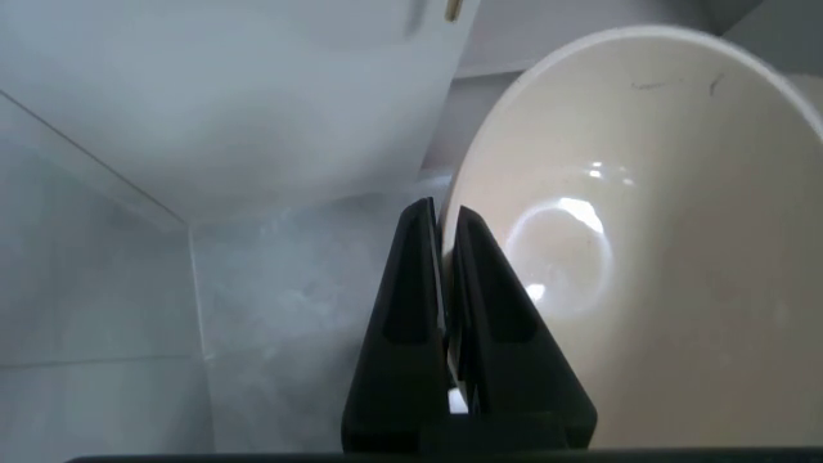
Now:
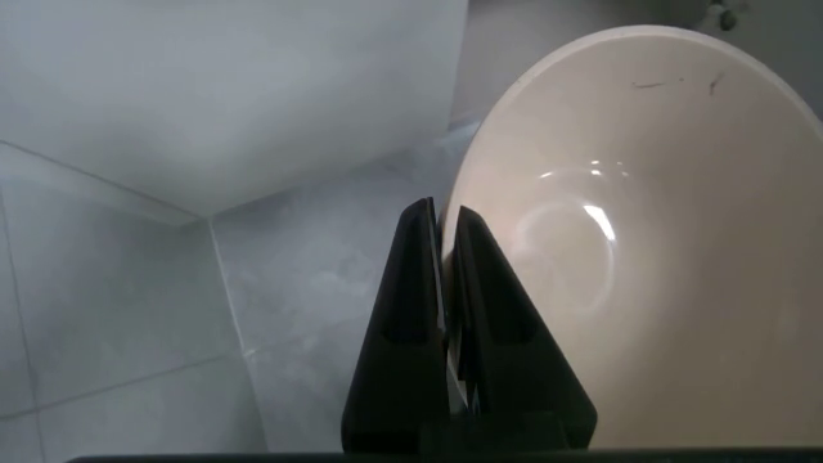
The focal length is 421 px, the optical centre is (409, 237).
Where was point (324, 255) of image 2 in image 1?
[293, 274]
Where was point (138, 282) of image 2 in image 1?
[129, 276]
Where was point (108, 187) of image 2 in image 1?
[126, 188]
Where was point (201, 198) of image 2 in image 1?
[196, 209]
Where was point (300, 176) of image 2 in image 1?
[286, 202]
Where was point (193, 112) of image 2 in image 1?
[223, 140]
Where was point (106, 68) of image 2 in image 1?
[177, 102]
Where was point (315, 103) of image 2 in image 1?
[318, 145]
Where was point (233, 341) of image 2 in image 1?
[197, 345]
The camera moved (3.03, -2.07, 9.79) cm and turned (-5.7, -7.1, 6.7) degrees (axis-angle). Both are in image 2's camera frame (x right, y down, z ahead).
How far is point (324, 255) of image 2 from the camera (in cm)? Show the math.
In image 1: (293, 274)
Lens distortion: small
Corrected for the turn = (293, 274) rotated by (5.7, 7.1, -6.7) degrees = (350, 242)
Disparity in x = 350 - 324 = 26 px
Pixels from centre = 350 - 409 = -59 px
Depth = (focal length * move right - pixels from centre * move ahead) / disparity = (421 * 3.03 - (-59) * 9.79) / 26 = (1275.63 - (-577.61)) / 26 = 1853.24 / 26 = 71.3 cm
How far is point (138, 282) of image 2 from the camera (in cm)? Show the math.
In image 1: (129, 276)
Lens distortion: small
Corrected for the turn = (129, 276) rotated by (5.7, 7.1, -6.7) degrees = (204, 260)
Disparity in x = 204 - 138 = 66 px
Pixels from centre = 204 - 409 = -205 px
Depth = (focal length * move right - pixels from centre * move ahead) / disparity = (421 * 3.03 - (-205) * 9.79) / 66 = (1275.63 - (-2006.95)) / 66 = 3282.58 / 66 = 49.7 cm
